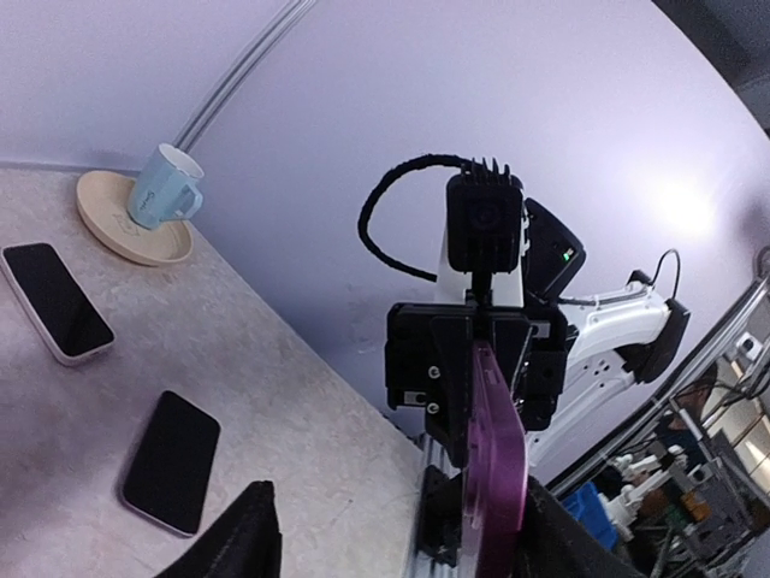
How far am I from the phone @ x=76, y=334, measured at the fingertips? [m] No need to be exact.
approx. 0.37 m
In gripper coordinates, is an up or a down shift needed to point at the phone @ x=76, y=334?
down
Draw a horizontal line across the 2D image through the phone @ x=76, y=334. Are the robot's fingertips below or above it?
below
